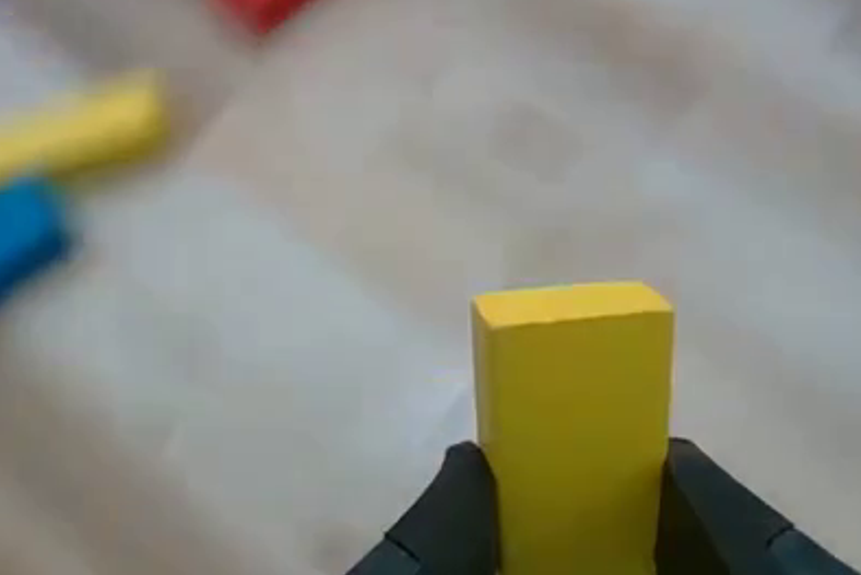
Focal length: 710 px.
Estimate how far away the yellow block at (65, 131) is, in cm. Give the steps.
Real size ≈ 2.8 cm
Endpoints: (56, 104), (78, 171)
Size in the image = √((78 − 56)² + (171 − 104)²) = 71 px
Distance = focal length × real size / size in the image = 710 × 2.8 / 71 = 28.0 cm
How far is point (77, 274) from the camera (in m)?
0.260
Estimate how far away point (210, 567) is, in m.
0.220
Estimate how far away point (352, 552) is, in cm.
21.8
